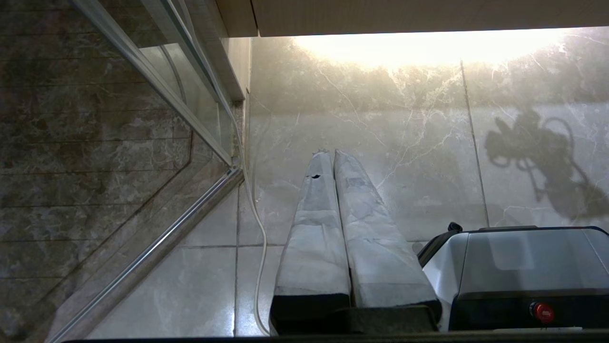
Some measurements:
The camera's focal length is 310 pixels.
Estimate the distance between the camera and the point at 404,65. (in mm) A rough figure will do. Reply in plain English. In camera coordinates, the point at 404,65 has a depth of 844mm.
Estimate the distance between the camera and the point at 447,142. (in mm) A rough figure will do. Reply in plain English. In camera coordinates, the point at 447,142 has a depth of 788mm.
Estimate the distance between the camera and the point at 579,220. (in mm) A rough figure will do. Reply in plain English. In camera coordinates, the point at 579,220 has a depth of 733mm.
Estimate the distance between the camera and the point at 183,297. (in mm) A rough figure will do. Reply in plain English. In camera coordinates, the point at 183,297 has a depth of 696mm.
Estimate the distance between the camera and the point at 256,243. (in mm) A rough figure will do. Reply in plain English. In camera coordinates, the point at 256,243 has a depth of 730mm.
